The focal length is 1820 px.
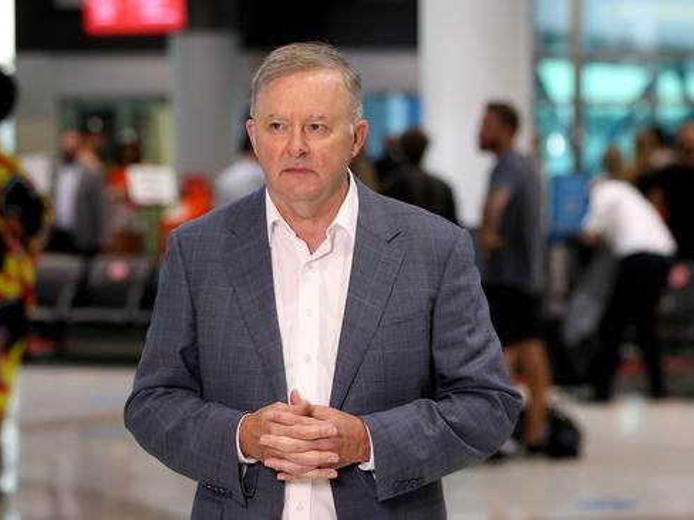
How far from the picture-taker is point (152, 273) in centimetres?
1583

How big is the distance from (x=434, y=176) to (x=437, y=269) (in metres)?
5.83

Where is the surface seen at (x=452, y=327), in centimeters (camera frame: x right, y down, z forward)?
(17, 11, 289)

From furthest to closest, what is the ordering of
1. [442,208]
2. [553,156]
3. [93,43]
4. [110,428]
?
[93,43]
[553,156]
[110,428]
[442,208]

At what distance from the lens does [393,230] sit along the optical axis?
2.95m

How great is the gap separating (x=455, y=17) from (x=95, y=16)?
1079 centimetres

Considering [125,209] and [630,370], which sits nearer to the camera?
[630,370]

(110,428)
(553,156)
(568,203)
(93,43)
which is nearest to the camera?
(110,428)

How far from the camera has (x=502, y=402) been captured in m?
2.92

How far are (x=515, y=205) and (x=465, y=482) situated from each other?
1.43 meters

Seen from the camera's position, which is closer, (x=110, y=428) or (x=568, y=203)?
(x=110, y=428)

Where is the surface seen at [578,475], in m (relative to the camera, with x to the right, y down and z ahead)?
(1.17, 1.09, 9.20)

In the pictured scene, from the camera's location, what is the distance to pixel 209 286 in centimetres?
291

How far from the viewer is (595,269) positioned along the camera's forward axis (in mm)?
11831

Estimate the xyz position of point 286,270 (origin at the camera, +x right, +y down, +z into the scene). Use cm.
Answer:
(-10, 2, 294)

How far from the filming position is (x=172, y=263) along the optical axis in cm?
294

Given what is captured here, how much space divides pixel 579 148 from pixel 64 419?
5.68 meters

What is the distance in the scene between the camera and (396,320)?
9.43 feet

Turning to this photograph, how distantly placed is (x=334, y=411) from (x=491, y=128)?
657 centimetres

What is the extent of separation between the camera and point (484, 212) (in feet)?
30.6

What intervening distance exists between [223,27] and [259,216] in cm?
2131

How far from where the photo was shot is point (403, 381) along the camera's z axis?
2.90 m
